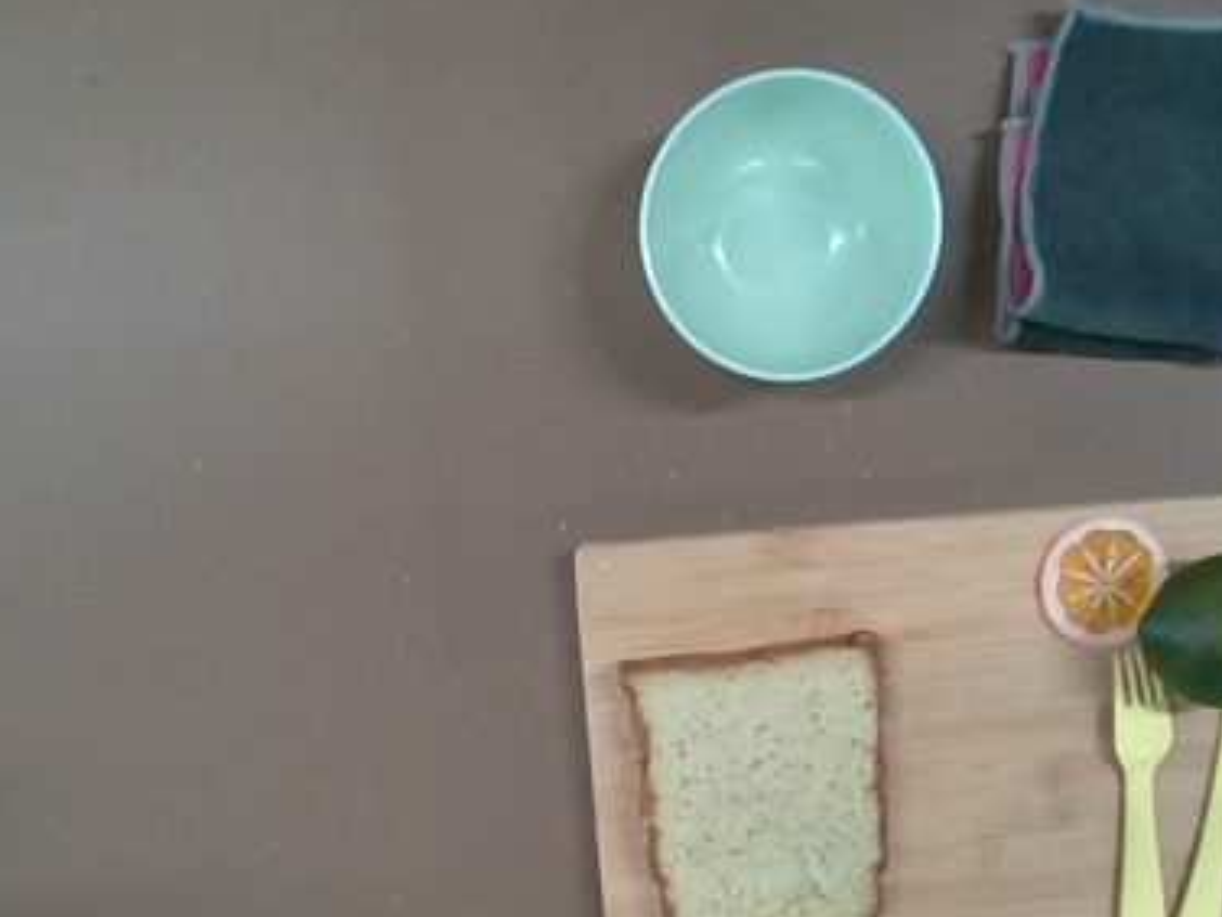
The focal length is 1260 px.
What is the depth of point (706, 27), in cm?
53.5
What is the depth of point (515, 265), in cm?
55.2
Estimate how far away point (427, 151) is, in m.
0.545
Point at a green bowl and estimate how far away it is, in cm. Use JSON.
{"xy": [791, 199], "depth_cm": 53.1}
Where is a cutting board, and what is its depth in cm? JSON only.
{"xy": [999, 882], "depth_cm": 58.4}
